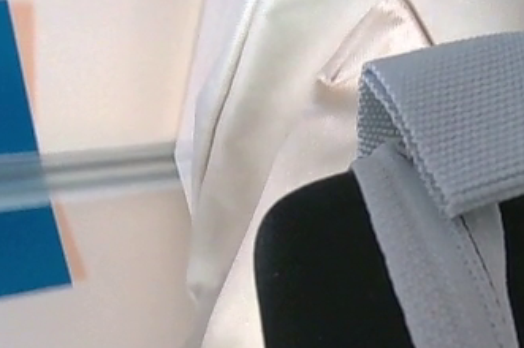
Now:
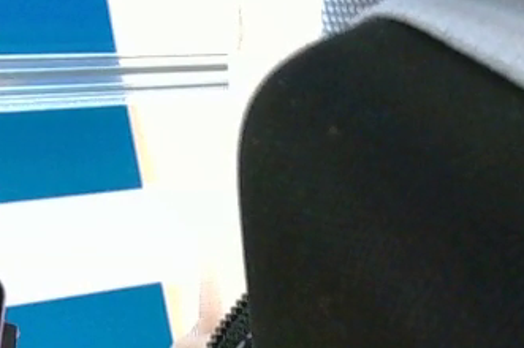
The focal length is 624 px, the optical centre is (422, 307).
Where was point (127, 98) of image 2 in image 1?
[51, 200]
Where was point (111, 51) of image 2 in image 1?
[33, 151]
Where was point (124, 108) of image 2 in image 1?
[48, 209]
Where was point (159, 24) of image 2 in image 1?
[83, 125]
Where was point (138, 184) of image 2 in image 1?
[67, 282]
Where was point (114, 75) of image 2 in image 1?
[36, 177]
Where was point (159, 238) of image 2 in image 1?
[92, 335]
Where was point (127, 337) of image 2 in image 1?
out of view
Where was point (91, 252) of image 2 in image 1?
out of view
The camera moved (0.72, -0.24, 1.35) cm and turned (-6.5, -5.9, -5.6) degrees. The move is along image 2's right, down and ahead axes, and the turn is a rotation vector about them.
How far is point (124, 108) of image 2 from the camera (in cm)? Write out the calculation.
Same point in image 1: (48, 209)
Lens distortion: small
Corrected for the turn = (48, 209) rotated by (6.5, 5.9, 5.6) degrees = (136, 110)
Disparity in x = 136 - 124 = 12 px
Pixels from centre = 136 - 422 = -286 px
Depth = (focal length * move right - pixels from centre * move ahead) / disparity = (624 * 0.72 - (-286) * 1.35) / 12 = (449.28 - (-386.1)) / 12 = 835.38 / 12 = 69.6 cm
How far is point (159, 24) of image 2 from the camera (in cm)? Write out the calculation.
Same point in image 1: (83, 125)
Lens distortion: small
Corrected for the turn = (83, 125) rotated by (6.5, 5.9, 5.6) degrees = (172, 27)
Disparity in x = 172 - 159 = 13 px
Pixels from centre = 172 - 422 = -250 px
Depth = (focal length * move right - pixels from centre * move ahead) / disparity = (624 * 0.72 - (-250) * 1.35) / 13 = (449.28 - (-337.5)) / 13 = 786.78 / 13 = 60.5 cm
